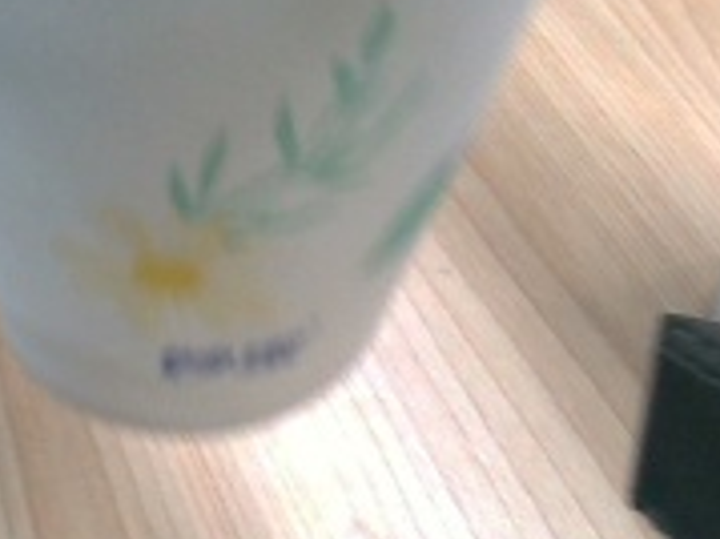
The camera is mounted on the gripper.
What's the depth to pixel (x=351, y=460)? 19.7 centimeters.
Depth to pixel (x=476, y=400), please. 21.0 centimeters.
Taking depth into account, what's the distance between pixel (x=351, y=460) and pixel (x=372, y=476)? 0.6 centimeters.
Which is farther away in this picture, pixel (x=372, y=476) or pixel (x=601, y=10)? Pixel (x=601, y=10).
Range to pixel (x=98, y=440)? 19.3 centimeters.
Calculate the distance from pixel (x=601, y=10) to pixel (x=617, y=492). 16.9 centimeters.
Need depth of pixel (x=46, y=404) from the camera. 19.7 centimeters.
